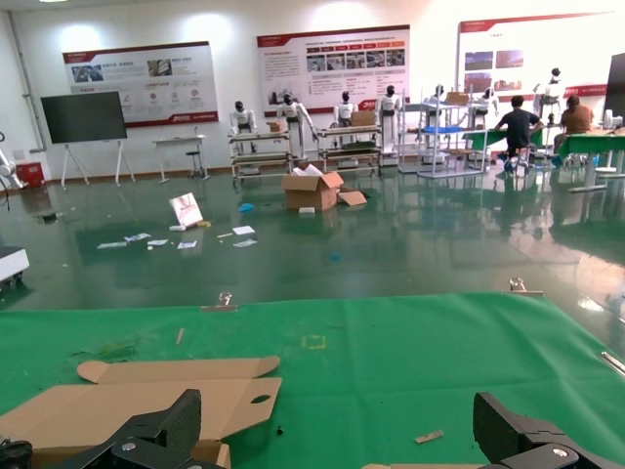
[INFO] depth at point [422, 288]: 266.0cm
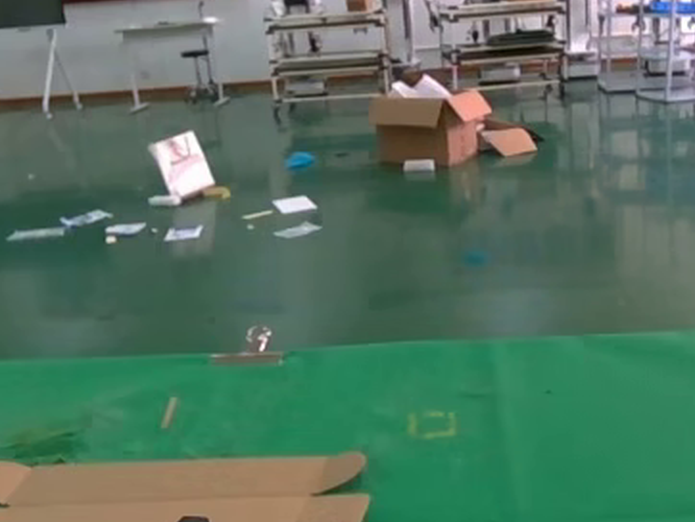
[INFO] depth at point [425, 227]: 364.0cm
